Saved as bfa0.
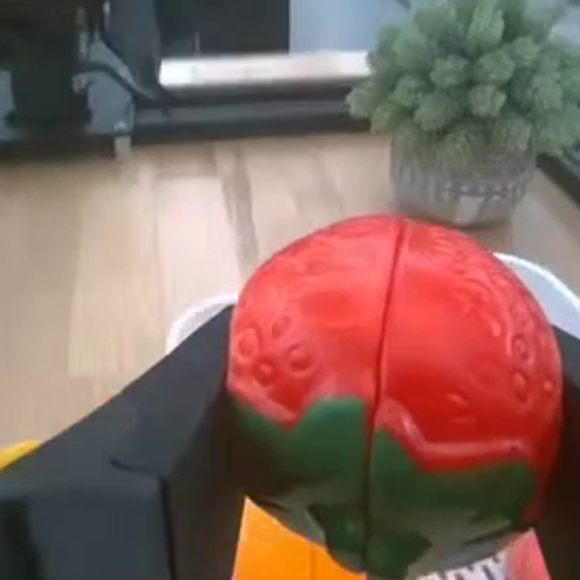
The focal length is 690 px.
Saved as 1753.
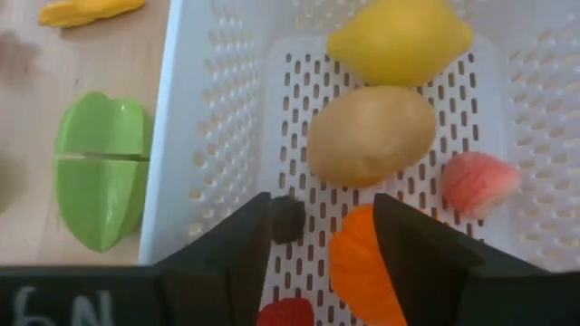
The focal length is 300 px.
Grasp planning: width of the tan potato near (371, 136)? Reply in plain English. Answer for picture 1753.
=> 4.1 centimeters, roughly.
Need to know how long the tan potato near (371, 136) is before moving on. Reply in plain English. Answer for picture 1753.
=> About 6.0 centimeters, I think.
